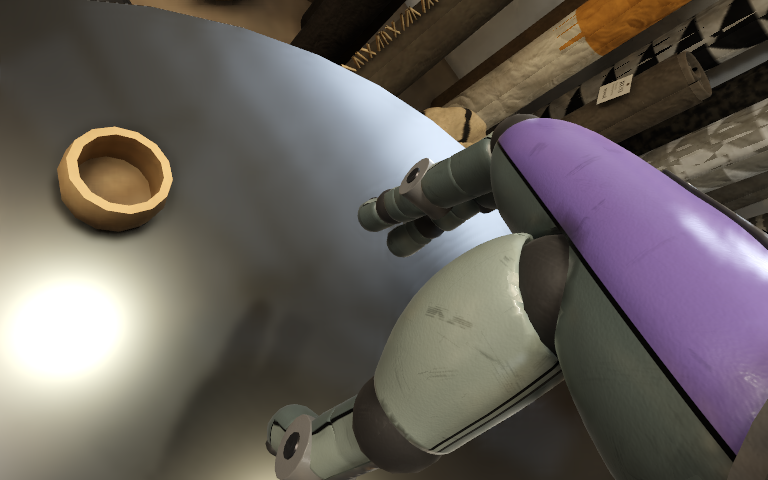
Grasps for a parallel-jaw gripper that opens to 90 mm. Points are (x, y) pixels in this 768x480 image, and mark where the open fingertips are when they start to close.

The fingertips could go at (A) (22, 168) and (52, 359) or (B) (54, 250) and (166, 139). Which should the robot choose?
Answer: B

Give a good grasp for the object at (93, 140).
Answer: [[35, 152], [182, 216]]

